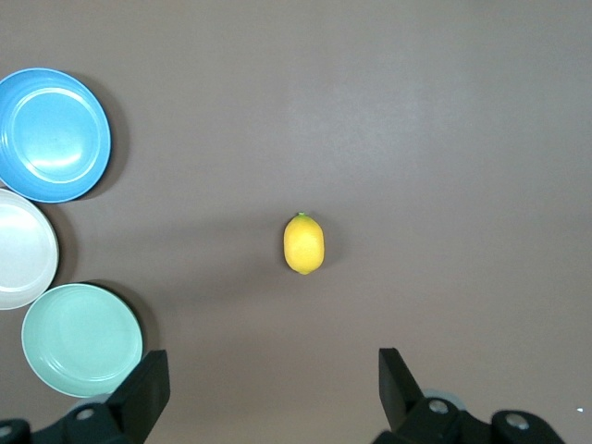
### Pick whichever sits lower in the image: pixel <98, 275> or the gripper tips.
the gripper tips

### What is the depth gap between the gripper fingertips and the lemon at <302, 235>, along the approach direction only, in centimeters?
roughly 35.2 cm

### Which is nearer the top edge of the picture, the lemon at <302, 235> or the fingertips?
the lemon at <302, 235>

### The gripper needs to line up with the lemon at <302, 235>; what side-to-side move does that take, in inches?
right by 0.8 in

